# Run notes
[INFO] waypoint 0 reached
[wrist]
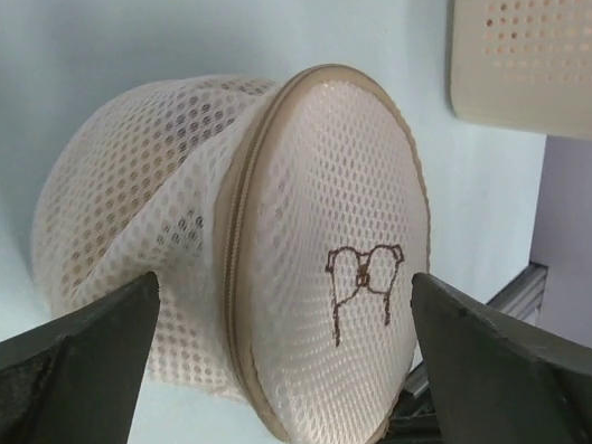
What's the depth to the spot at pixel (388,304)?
The depth is 19.1cm.

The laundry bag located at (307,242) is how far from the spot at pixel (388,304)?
Around 6.5cm, point to point.

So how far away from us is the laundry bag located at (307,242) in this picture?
14.7cm from the camera.

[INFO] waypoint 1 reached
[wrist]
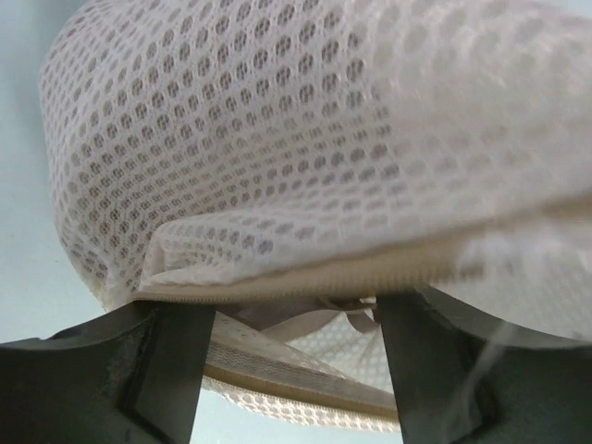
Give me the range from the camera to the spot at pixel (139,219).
It's roughly 12.4cm from the lens.

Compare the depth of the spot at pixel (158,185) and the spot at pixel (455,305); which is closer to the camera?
The spot at pixel (455,305) is nearer the lens.

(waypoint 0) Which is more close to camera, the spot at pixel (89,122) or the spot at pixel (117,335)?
The spot at pixel (117,335), it seems.

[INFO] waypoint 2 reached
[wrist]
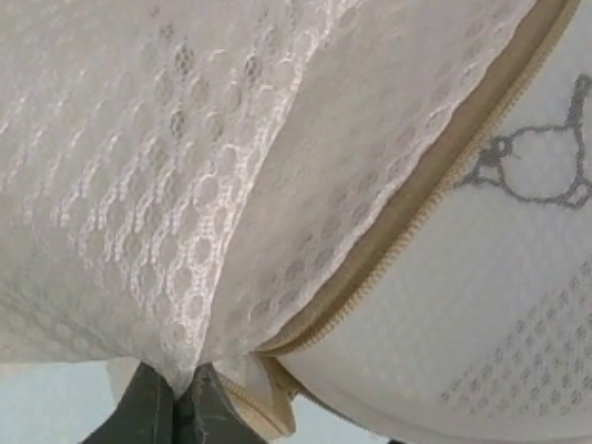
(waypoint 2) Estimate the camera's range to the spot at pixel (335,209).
I'd say 12.4cm.

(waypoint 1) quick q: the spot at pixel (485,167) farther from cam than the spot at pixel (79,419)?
Yes.

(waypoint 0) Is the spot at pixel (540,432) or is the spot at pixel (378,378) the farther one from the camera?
The spot at pixel (378,378).

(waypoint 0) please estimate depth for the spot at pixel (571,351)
About 8.1cm.

